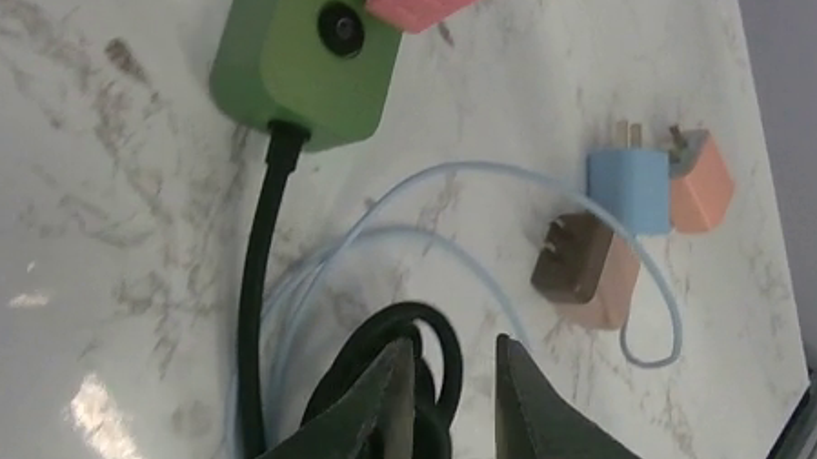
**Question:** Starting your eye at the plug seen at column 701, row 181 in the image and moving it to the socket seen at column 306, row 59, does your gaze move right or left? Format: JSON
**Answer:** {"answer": "left"}

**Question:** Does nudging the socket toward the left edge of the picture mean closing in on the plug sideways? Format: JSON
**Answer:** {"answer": "no"}

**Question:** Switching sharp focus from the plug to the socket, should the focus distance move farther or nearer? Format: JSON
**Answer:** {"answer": "nearer"}

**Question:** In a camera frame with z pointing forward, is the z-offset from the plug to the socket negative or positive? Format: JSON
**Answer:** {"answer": "negative"}

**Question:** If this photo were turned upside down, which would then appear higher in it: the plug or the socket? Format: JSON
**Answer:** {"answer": "the plug"}

